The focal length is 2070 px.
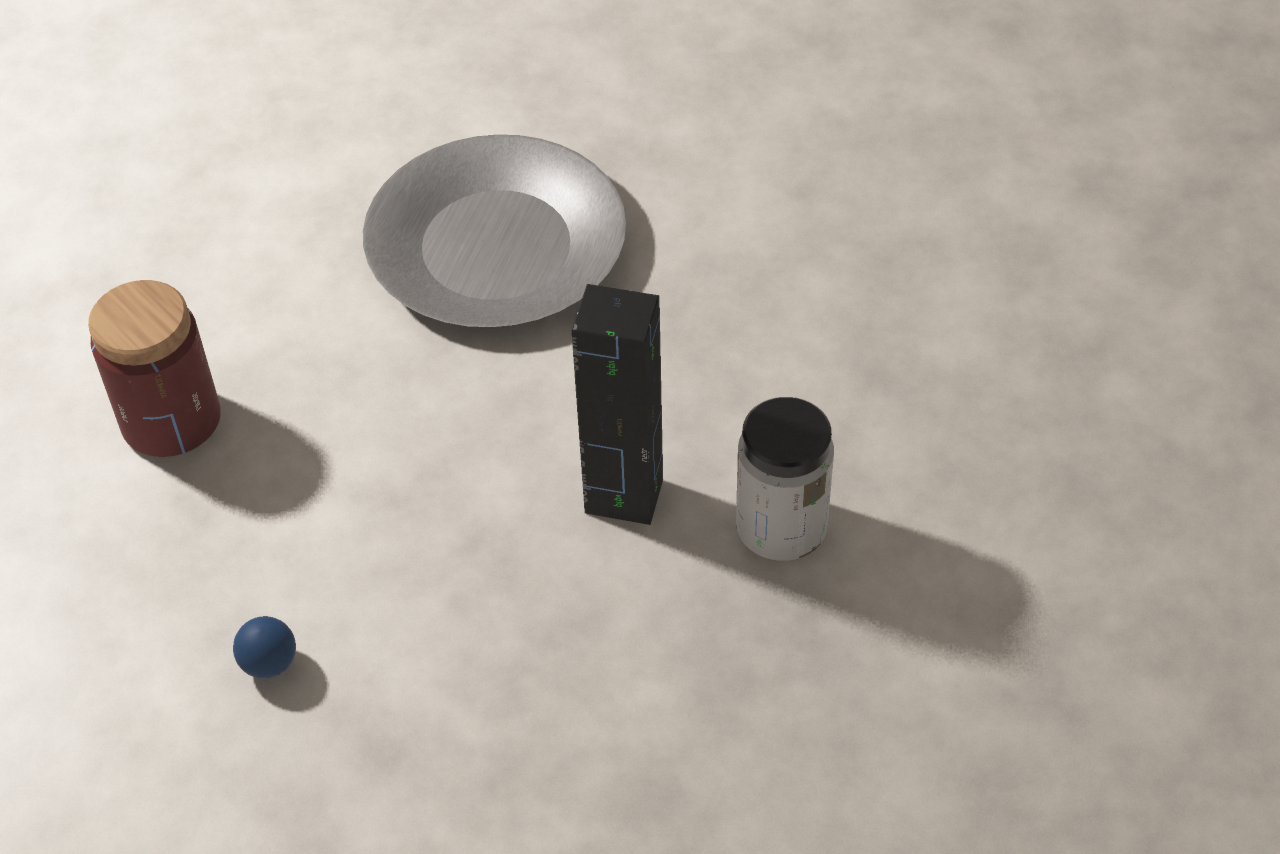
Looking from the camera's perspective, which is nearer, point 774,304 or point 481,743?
point 481,743

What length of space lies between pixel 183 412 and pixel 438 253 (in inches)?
9.51

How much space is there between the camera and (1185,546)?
1.36 metres

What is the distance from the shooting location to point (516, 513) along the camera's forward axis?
54.61 inches

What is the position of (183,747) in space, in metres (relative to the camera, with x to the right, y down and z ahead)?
(-0.283, 0.198, 1.283)

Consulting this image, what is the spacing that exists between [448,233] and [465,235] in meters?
0.01

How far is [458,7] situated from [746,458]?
584mm

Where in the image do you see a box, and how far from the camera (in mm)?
(619, 402), 1281 mm

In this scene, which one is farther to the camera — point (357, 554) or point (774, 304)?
point (774, 304)

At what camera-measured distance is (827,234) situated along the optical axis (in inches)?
60.51

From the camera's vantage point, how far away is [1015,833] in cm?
123.6

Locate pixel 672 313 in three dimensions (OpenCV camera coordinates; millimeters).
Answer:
(23, -82, 1493)

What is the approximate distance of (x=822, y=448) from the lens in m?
1.28

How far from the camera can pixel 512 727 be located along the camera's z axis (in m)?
1.29

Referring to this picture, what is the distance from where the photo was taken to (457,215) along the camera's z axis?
1.55 metres

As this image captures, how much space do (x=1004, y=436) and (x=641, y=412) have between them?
28.3 cm

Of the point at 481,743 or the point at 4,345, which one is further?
the point at 4,345

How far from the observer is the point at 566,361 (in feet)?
4.81
